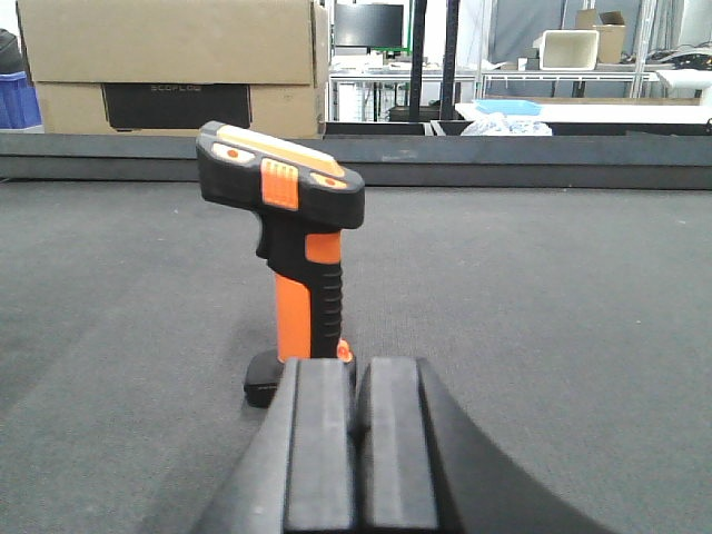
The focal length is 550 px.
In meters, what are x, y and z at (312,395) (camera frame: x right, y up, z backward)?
(-0.008, -0.027, -0.104)

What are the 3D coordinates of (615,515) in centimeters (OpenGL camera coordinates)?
(13.8, -14.1, -29.5)

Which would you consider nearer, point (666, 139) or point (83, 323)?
point (83, 323)

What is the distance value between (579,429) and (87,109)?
0.930 metres

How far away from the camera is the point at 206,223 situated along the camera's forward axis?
76.1cm

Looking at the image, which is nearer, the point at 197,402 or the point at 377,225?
the point at 197,402

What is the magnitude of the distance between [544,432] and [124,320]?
362mm

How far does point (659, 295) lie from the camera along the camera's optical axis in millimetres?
545

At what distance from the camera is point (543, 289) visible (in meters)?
0.557

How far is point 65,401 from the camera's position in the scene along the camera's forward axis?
386mm

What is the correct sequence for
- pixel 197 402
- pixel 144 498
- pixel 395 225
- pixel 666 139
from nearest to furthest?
pixel 144 498, pixel 197 402, pixel 395 225, pixel 666 139

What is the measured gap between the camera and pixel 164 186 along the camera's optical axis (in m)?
0.951

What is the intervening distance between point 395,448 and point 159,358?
38.4cm

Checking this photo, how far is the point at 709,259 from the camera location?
630 mm

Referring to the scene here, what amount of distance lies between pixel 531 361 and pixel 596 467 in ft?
0.378

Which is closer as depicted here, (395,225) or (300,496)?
(300,496)

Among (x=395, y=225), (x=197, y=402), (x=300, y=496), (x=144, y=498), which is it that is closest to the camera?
(x=300, y=496)

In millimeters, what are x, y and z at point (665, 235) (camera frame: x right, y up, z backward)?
(395, 21, -706)

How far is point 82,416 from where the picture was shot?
0.371 meters

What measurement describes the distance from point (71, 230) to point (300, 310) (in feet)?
1.671

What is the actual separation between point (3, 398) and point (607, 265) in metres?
0.583

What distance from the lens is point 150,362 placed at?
0.434 meters

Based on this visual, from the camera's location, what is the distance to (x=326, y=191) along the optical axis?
319 millimetres
